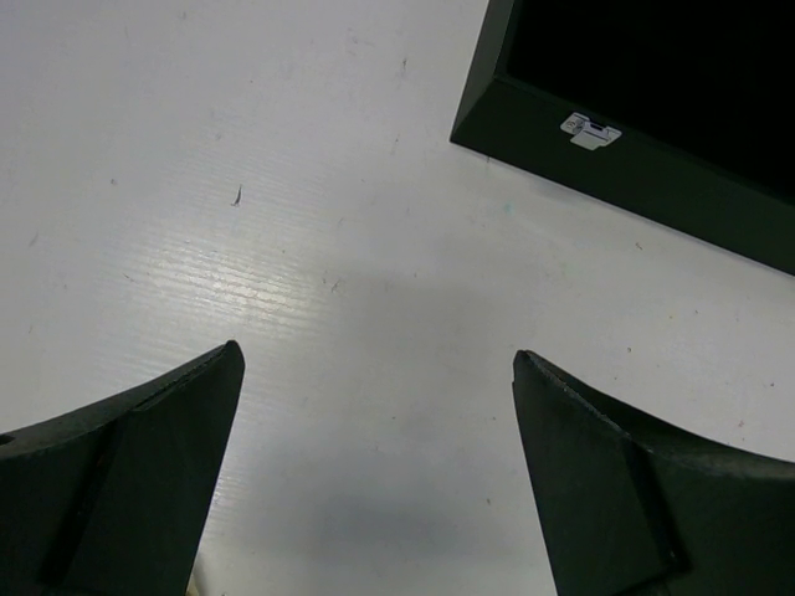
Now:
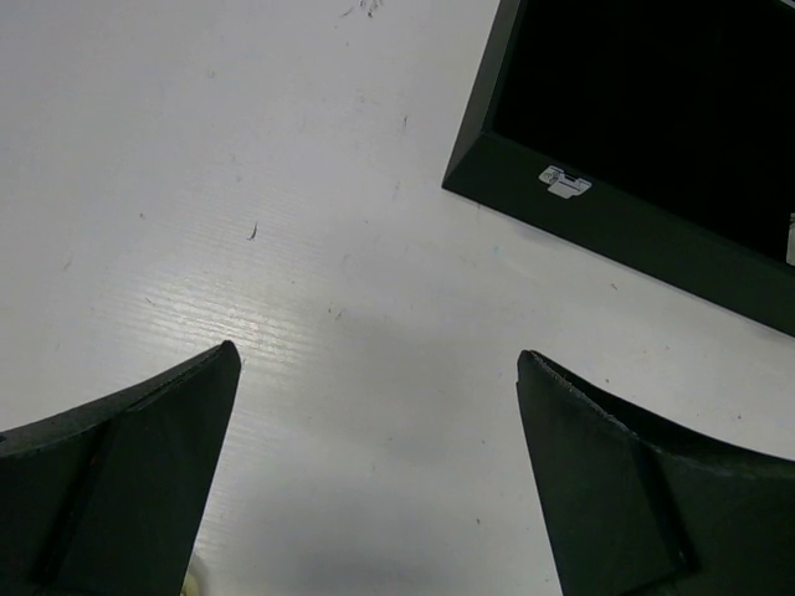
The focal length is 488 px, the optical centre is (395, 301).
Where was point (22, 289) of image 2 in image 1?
out of view
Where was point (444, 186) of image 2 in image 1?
[451, 140]
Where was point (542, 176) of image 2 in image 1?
[564, 126]
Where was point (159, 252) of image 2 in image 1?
[135, 222]
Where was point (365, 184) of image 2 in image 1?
[361, 137]
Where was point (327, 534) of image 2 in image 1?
[328, 518]
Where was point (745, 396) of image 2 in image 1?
[781, 363]
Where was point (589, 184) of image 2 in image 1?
[618, 133]
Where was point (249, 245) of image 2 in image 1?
[233, 211]
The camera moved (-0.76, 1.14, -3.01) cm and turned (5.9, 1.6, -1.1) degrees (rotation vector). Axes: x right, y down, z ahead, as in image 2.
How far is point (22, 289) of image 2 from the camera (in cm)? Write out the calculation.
In image 1: out of view, so can't triangulate
Depth ~ 28.6 cm
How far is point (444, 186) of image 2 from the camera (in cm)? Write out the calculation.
In image 1: (451, 140)
Lens distortion: small
Without the rotation = (451, 140) rotated by (-5.9, -1.6, 1.1) degrees = (438, 195)
Disparity in y = 195 - 186 = 9 px, too small to triangulate
Depth ~ 36.4 cm
